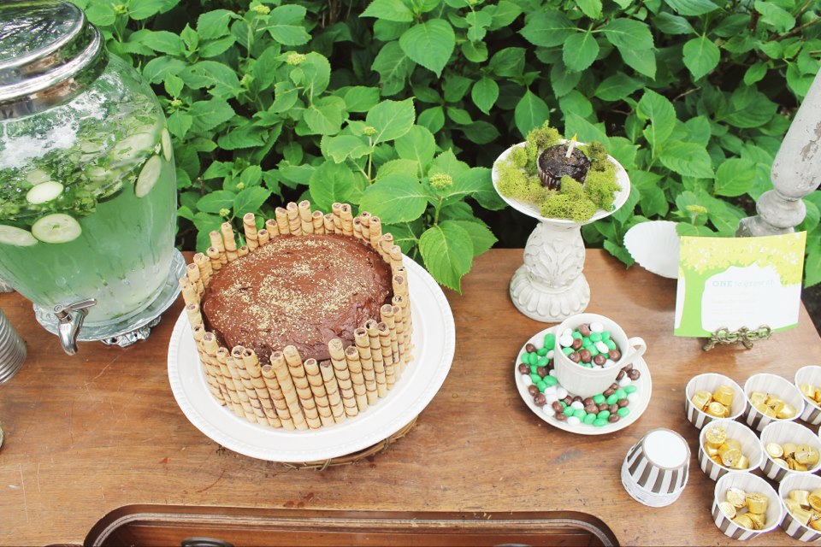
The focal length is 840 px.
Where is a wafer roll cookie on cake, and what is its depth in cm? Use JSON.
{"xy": [302, 386], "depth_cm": 90.9}
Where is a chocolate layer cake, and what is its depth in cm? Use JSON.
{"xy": [297, 294], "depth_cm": 95.0}
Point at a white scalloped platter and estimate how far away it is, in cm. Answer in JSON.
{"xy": [338, 434], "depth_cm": 95.1}
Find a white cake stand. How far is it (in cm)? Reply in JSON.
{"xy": [554, 257], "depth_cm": 110.5}
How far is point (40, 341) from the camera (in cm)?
114.7
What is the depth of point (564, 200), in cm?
101.5
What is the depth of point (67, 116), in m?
0.906
